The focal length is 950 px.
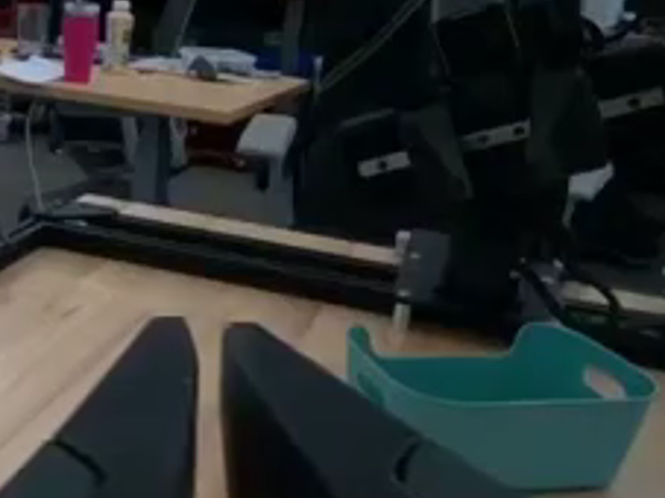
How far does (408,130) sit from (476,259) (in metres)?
0.20

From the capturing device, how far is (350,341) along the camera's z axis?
557 mm

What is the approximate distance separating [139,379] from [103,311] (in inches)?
24.57

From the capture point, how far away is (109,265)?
0.79m

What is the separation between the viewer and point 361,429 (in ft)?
0.26

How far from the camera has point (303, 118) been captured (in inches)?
95.30

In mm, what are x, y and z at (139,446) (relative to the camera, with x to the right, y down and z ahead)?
(-15, 15, 73)

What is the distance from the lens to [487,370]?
62.0cm

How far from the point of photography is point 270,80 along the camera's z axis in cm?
254.8

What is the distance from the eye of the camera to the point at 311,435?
80 millimetres

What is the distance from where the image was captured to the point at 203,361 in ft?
2.08

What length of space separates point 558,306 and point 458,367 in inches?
6.72

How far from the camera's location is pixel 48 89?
2.09 meters

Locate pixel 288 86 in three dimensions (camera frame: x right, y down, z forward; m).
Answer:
(-0.120, -0.420, 2.473)

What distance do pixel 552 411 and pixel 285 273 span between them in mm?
320

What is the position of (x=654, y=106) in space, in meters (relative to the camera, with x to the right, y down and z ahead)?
(0.173, -0.080, 0.575)
